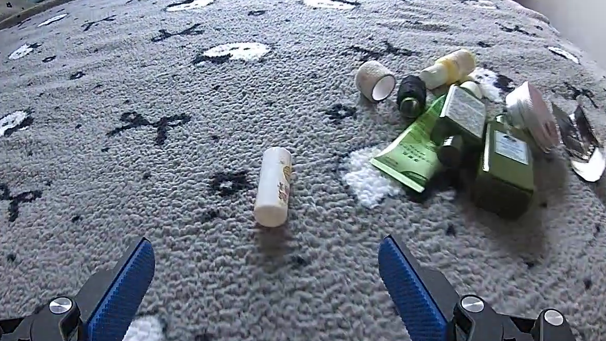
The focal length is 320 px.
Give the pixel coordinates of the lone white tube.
x=275, y=186
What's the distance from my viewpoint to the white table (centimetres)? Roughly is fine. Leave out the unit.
can't see any white table
